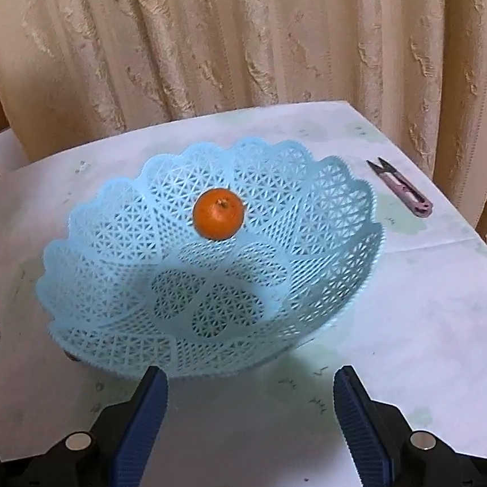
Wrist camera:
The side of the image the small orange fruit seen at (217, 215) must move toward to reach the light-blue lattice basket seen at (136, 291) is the left.
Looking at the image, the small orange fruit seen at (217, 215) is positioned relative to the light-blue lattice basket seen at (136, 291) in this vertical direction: up.
